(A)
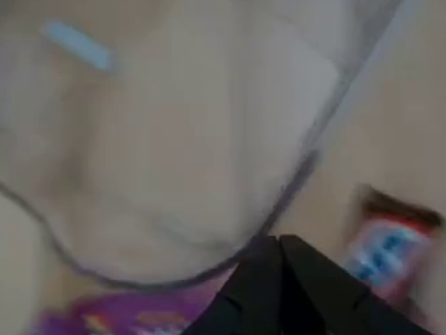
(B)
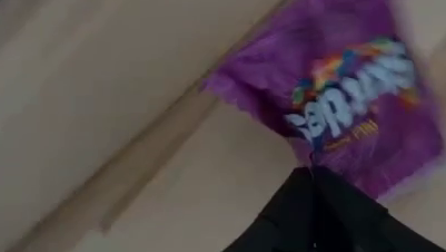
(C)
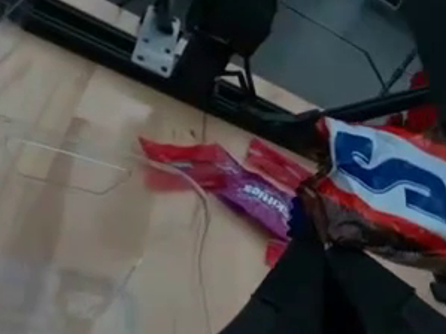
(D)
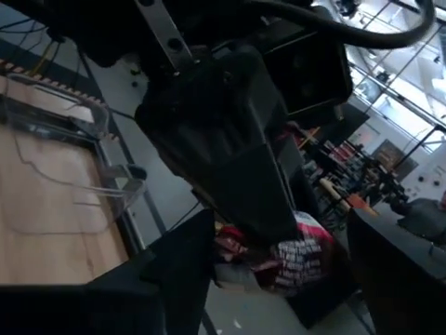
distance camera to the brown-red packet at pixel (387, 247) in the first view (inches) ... 7
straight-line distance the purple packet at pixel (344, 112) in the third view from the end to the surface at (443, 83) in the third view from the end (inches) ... 2
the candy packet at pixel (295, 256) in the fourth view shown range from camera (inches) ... 4
